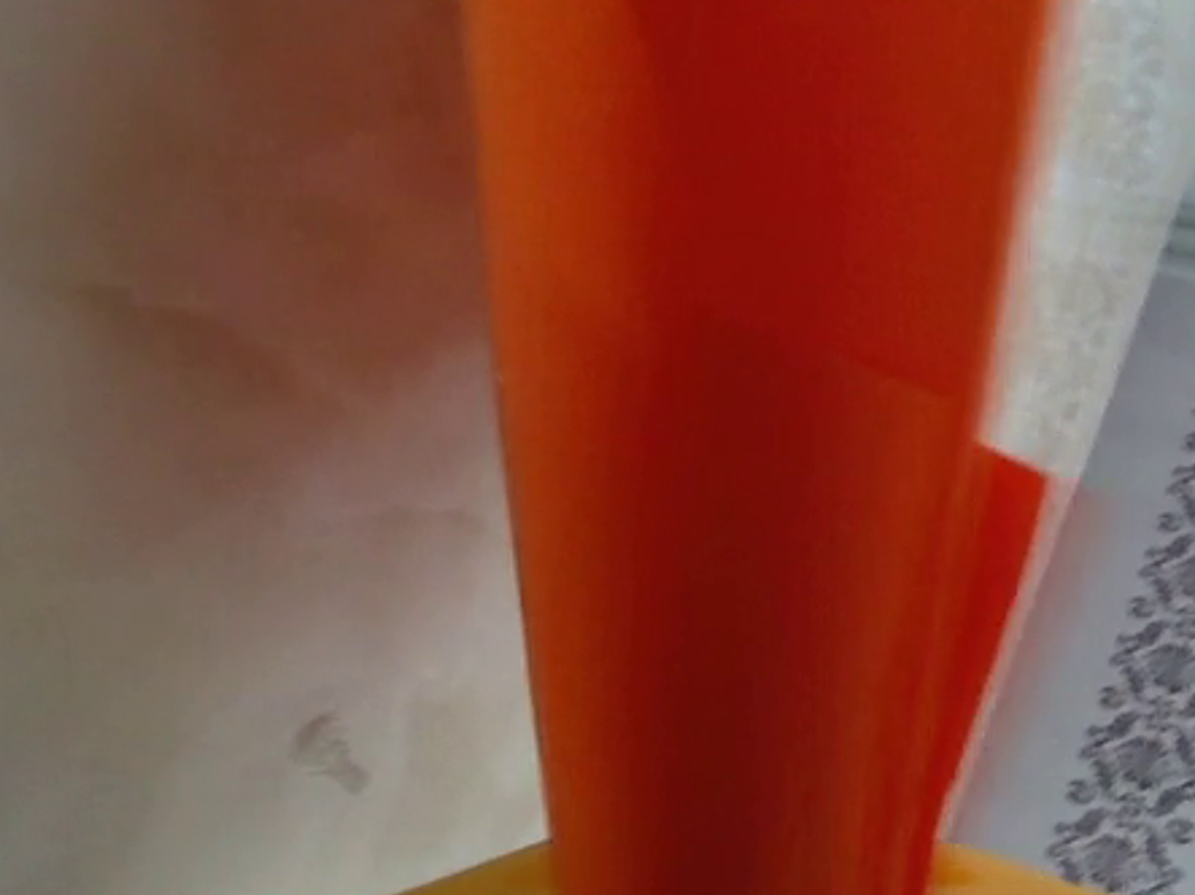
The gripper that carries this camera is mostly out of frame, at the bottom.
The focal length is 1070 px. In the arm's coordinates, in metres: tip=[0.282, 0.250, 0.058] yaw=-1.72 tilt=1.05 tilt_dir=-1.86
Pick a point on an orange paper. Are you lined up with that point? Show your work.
Orange paper: pixel (764, 486)
Spot straight below the gripper: (345, 673)
Offset right in the picture ≈ -0.009 m (measured parallel to the ground, though from here the point appears right of the landing spot)
Offset up in the picture ≈ 0.048 m
Picture right, in the arm's axes = (cos(yaw), sin(yaw)) = (cos(-1.72), sin(-1.72)) = (-0.149, -0.989)
Picture up, in the arm's axes = (-sin(yaw), cos(yaw)) = (0.989, -0.149)
Move = offset right × picture right + offset up × picture up = -0.009 × (-0.149, -0.989) + 0.048 × (0.989, -0.149) = (0.049, 0.002) m
New position = tip + move = (0.282, 0.250) + (0.049, 0.002) = (0.331, 0.252) m
Distance to move = √(0.049² + 0.002²) = 0.049 m
Lined up (within 0.02 m)? 0.049 ≥ 0.02, so no
